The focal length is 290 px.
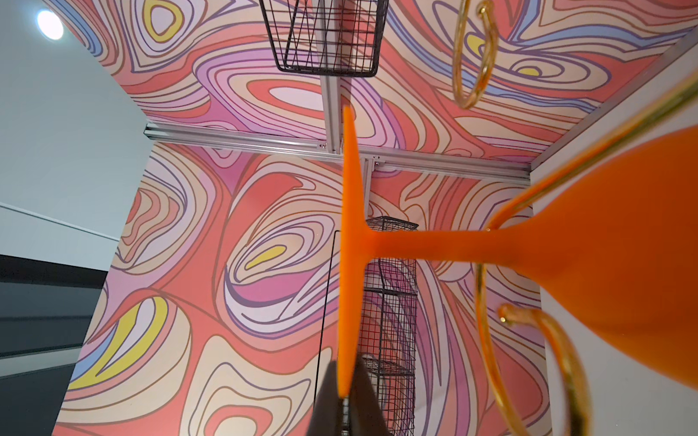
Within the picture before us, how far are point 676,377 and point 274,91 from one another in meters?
0.63

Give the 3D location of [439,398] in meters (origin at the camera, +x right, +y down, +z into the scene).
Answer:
(0.182, 0.337, 0.598)

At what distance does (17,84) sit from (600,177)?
6.858 feet

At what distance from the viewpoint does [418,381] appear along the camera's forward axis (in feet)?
1.99

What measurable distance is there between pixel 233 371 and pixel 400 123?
0.60 metres

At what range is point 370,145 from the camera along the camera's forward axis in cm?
71.4

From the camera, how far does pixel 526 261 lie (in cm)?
9.1

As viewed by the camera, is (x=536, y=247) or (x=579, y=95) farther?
(x=579, y=95)

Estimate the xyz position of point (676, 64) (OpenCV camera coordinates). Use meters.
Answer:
(0.413, -0.181, 0.368)

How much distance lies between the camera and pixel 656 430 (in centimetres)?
35.9

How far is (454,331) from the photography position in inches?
24.89

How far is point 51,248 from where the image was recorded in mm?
1600

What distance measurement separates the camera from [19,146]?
4.423 feet

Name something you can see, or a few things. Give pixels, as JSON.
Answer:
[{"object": "orange wine glass", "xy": [661, 273]}]

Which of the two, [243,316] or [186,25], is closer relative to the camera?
[186,25]

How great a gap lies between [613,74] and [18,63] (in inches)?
84.52

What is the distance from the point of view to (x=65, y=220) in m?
1.64

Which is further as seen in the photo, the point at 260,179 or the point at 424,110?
the point at 260,179
